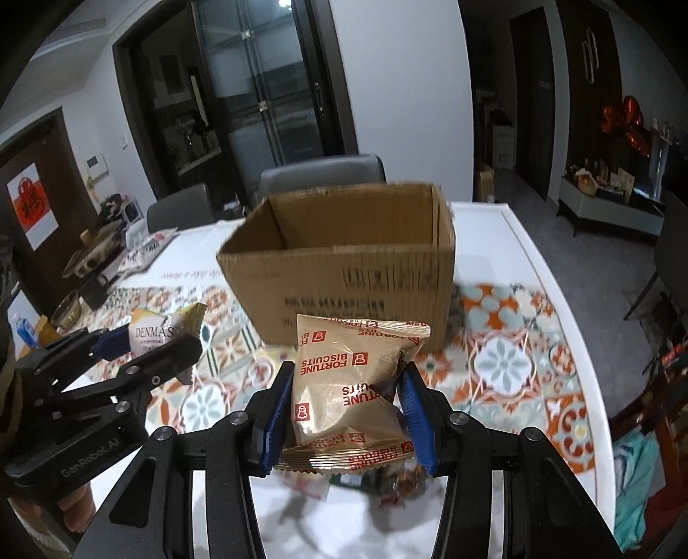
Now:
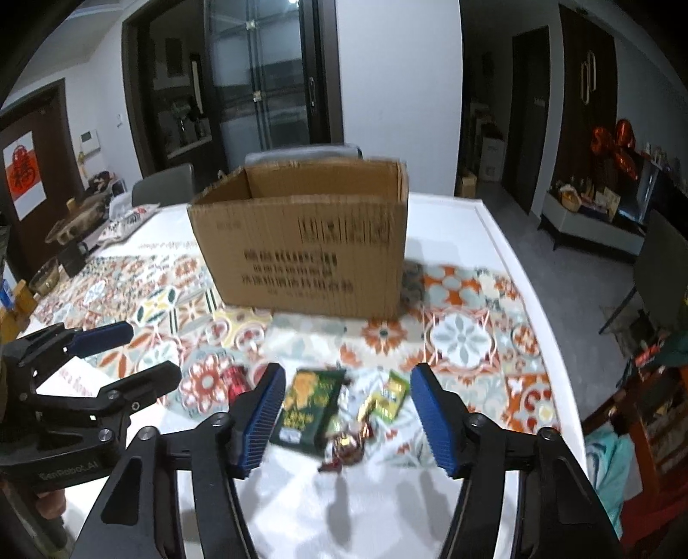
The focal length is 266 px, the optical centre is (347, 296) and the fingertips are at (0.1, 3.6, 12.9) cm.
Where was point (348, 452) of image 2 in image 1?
[406, 488]
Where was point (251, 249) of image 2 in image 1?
[292, 296]
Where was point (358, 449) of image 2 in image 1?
[416, 485]
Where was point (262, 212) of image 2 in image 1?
[302, 262]
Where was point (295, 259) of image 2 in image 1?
[340, 305]
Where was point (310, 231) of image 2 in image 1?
[356, 280]
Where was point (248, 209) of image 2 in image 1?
[286, 259]
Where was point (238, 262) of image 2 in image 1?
[278, 308]
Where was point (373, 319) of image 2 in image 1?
[419, 353]
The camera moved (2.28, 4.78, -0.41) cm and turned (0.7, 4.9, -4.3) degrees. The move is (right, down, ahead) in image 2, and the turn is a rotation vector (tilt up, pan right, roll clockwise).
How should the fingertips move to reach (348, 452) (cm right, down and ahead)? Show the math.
Match in image 1: (406, 488)
Lens distortion: too large to triangulate
Depth by eye ≈ 19.2 cm
Right of the camera ≈ 0.0 cm
Down from the camera ≈ 12.9 cm
From the fingertips = (right, down, depth) − fingertips = (0.0, 12.9, 19.2) − (0.1, 3.6, 12.9) = (-0.1, 9.3, 6.3) cm
Would closing now pinch that exact spot? no
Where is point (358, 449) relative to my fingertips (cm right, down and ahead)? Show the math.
Match in image 1: (416, 485)
Lens distortion: too large to triangulate
Depth by eye ≈ 19.6 cm
Right of the camera ≈ 0.9 cm
Down from the camera ≈ 12.8 cm
From the fingertips = (right, down, depth) − fingertips = (0.9, 12.8, 19.6) − (0.1, 3.6, 12.9) = (0.8, 9.2, 6.7) cm
Would closing now pinch that exact spot? no
